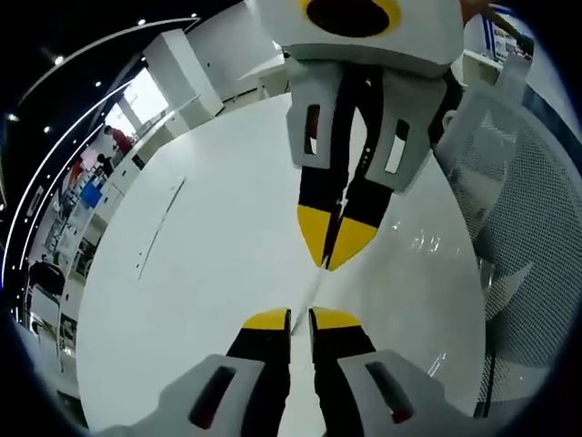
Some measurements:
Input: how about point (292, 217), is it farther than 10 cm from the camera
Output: yep
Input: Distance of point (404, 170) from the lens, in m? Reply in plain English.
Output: Looking through the camera, point (404, 170) is about 0.085 m away.
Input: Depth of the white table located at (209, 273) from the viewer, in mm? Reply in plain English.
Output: The white table located at (209, 273) sits 254 mm from the camera.
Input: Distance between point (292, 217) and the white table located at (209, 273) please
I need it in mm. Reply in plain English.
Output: The real-world distance between point (292, 217) and the white table located at (209, 273) is approximately 148 mm.
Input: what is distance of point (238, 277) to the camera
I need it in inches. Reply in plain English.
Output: Point (238, 277) appears at a camera distance of 9.3 in.
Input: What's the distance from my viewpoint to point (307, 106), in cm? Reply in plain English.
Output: Point (307, 106) sits 8.8 cm from the camera.
